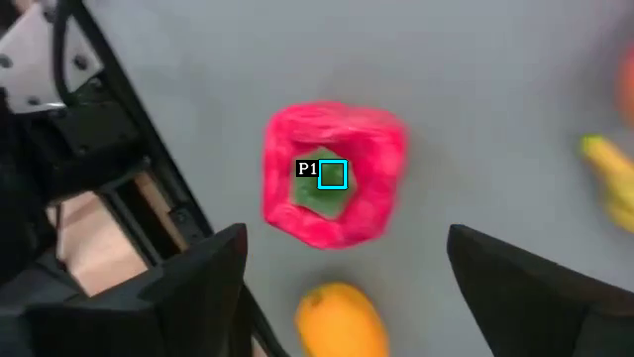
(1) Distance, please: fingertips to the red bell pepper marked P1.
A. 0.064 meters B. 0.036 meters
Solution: B
